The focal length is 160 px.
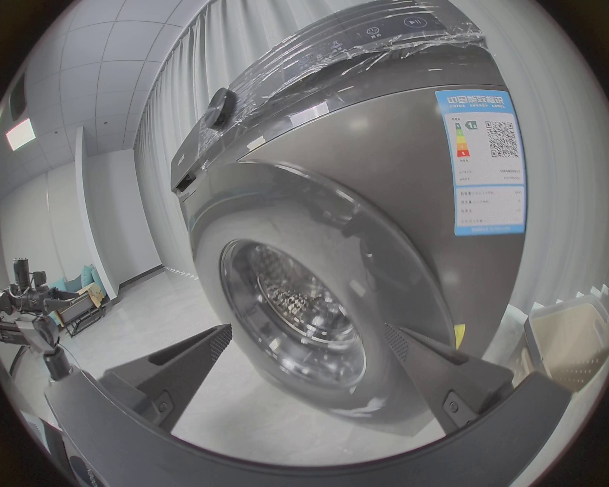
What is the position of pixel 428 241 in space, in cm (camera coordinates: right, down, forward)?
(10.3, -0.1, 11.8)

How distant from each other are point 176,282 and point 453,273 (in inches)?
110.02

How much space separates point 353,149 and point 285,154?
7.0 centimetres

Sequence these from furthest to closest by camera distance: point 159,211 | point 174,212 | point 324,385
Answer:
point 159,211 → point 174,212 → point 324,385

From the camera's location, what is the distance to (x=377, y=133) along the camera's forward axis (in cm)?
10.8

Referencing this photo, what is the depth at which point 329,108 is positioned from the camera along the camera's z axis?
117 millimetres

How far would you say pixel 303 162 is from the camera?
15.1 centimetres

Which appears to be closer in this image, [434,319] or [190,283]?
[434,319]

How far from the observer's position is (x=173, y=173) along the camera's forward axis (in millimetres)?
327

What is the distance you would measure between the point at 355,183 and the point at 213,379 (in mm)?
933

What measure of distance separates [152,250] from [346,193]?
4.35 metres

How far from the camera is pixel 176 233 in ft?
5.95

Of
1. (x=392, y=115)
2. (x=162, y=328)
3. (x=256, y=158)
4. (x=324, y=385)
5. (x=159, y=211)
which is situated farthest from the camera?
(x=159, y=211)

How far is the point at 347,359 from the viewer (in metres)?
0.28

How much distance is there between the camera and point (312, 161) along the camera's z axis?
146 millimetres

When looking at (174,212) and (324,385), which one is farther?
(174,212)

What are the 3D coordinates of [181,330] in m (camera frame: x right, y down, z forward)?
(-0.896, 0.643, 0.940)

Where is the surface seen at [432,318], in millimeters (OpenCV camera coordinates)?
(133, 79, 134)

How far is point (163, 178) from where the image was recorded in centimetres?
154.1

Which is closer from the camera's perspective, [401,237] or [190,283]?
[401,237]

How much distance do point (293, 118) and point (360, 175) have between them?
86mm

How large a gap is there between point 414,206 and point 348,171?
62mm

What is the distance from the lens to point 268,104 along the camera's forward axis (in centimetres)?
13.8
